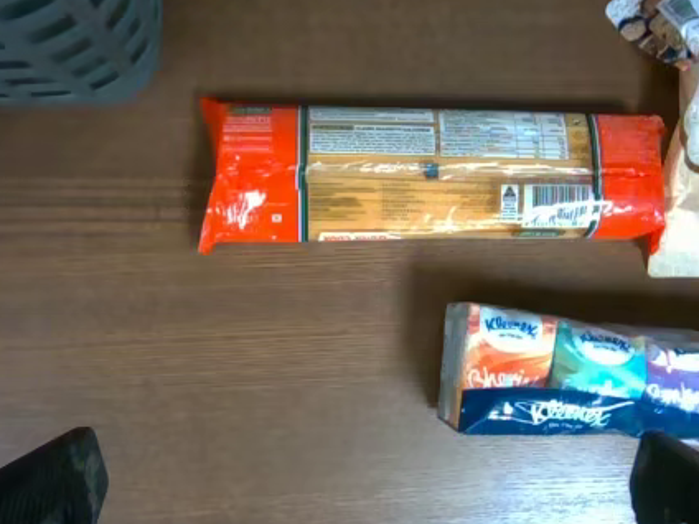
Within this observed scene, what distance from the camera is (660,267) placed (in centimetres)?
35.3

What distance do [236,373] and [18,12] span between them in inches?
8.61

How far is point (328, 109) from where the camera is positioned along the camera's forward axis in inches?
12.73

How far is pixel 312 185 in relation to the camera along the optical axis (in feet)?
1.03

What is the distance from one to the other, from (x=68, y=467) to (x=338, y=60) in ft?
1.05

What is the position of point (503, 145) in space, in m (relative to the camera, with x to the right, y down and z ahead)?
(0.094, -0.071, 0.323)

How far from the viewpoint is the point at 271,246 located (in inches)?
13.54

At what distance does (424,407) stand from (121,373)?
0.19m

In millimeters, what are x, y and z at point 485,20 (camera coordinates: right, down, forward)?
(94, -167, 365)

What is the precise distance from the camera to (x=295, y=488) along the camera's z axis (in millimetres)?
336

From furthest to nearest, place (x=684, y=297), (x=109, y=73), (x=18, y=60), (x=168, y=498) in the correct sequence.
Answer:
(x=684, y=297) → (x=168, y=498) → (x=109, y=73) → (x=18, y=60)

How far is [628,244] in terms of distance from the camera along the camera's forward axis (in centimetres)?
36.2

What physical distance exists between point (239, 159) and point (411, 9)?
0.16m

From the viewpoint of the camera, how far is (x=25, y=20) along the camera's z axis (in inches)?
8.05

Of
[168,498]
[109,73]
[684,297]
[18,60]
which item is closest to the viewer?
[18,60]

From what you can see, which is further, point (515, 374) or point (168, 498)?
point (168, 498)

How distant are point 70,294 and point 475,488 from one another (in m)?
0.28

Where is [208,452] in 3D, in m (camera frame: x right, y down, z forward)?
(-0.087, 0.118, 0.333)

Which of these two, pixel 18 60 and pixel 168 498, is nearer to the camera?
pixel 18 60

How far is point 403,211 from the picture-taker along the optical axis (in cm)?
32.3

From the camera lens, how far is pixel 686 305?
1.187 feet

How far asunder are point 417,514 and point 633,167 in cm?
25.9

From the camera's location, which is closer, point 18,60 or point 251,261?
point 18,60
